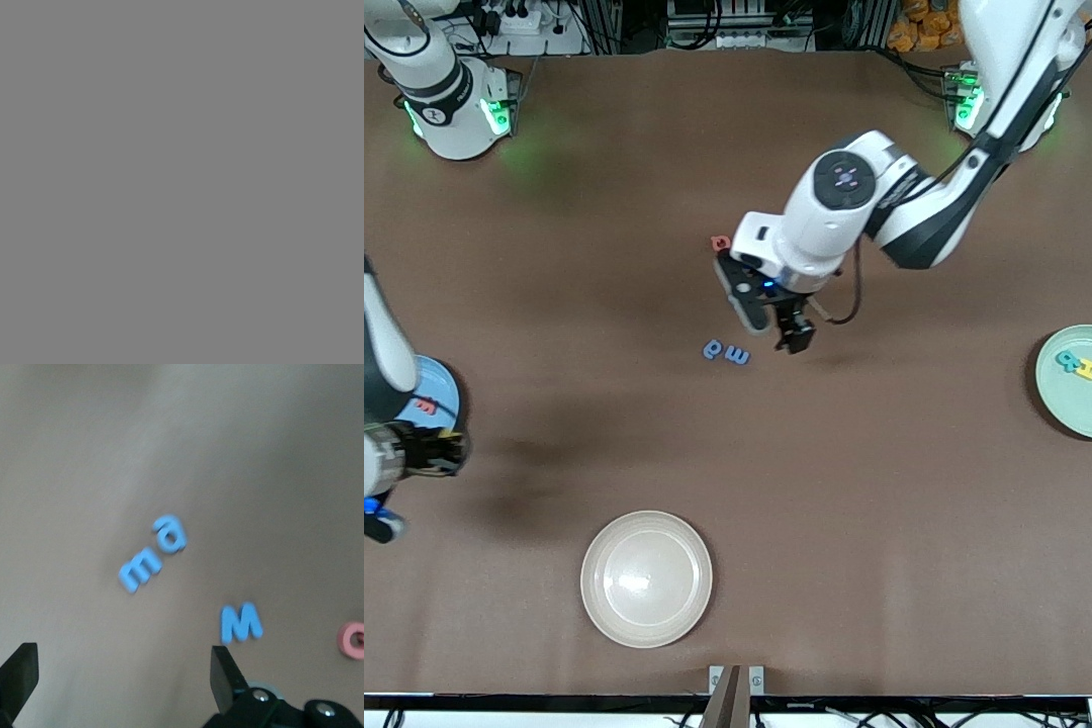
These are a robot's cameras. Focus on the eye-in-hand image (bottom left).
Operator: Would the red letter located at <358, 638> remain out ahead of the end effector after it moves 20 cm forward? Return a boolean.
Robot: false
Operator: Does the red letter located at <358, 638> lie on the left-hand or right-hand side of the gripper?
Robot: right
